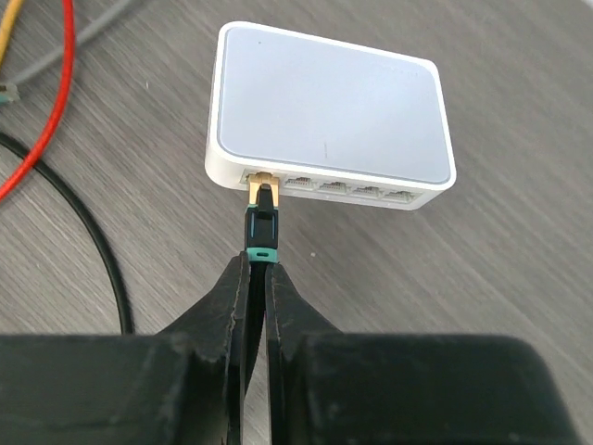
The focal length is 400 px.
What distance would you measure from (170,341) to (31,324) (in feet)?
0.823

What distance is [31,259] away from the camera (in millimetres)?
234

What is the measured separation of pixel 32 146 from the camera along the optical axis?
0.244m

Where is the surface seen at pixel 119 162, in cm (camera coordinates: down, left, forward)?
(-3.8, 11.3, 24.9)

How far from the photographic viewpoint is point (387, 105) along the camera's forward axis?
0.518 ft

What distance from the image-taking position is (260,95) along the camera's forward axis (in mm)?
144

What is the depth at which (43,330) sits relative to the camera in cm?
22.9

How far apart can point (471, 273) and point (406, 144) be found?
0.143 m

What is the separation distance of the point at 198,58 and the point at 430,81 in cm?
16.3

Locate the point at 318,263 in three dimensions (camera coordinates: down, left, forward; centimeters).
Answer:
(2.6, -1.3, 25.4)

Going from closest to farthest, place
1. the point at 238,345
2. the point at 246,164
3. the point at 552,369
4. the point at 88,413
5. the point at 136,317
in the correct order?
the point at 88,413, the point at 238,345, the point at 246,164, the point at 136,317, the point at 552,369

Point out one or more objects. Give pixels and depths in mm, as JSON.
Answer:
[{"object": "white switch", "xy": [330, 102], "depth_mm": 151}, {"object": "black plug", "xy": [261, 221], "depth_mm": 135}, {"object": "table", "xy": [538, 278], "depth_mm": 268}]

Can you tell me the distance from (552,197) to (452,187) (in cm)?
6.8

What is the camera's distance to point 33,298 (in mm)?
231

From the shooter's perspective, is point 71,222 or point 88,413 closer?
point 88,413

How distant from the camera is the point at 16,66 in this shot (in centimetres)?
25.0

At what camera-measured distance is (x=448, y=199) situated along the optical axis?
0.269 metres

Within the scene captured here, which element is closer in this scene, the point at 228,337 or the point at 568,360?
the point at 228,337
